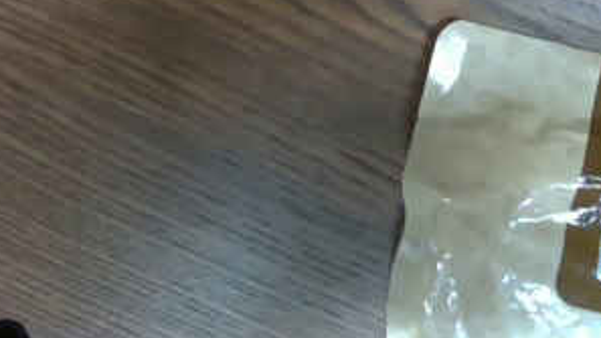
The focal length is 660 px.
Prompt: In this picture, how far from the camera is the spot at (x=249, y=27), in millimeters? Answer in a sentence.
Response: The depth is 188 millimeters.

Prompt: Estimate the camera's range to the spot at (x=47, y=209). Answer in millimeters. Tell me briefly.
Response: 217 millimeters or so.

Prompt: Which is nearer in depth, the spot at (x=464, y=33) or the spot at (x=9, y=258)? Answer in a sentence.
Response: The spot at (x=464, y=33) sits closer.

Prompt: Estimate, in the real 3D scene, the distance from the spot at (x=86, y=106) to the spot at (x=47, y=209). Answer in millimeters. Answer in a sentence.
Response: It comes to 37 millimeters.

Prompt: Depth reading at the spot at (x=395, y=43), in millimeters? Tell me briefly.
Response: About 182 millimeters.

Prompt: Could you estimate how far the spot at (x=290, y=33) is from the camera, in millimeters? Tell me briefly.
Response: Somewhere near 186 millimeters.

Prompt: Taking depth into account, what's the distance between the spot at (x=290, y=33) and the spot at (x=9, y=258), in millimeters? Tell me briefly.
Response: Roughly 119 millimeters.

Prompt: Find out if the spot at (x=86, y=106) is farther than 100 millimeters from the camera
Response: Yep.

